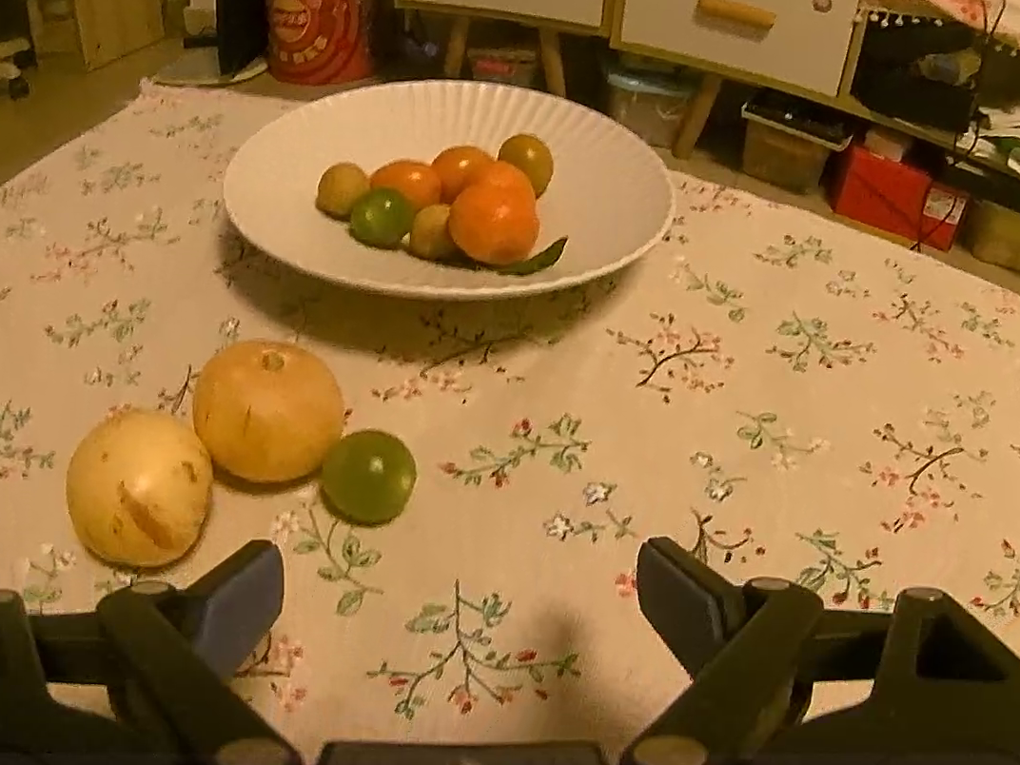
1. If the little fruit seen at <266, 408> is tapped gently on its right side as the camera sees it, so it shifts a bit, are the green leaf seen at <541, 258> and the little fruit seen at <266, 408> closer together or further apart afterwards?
further apart
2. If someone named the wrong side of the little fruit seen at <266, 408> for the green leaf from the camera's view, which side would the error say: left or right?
left
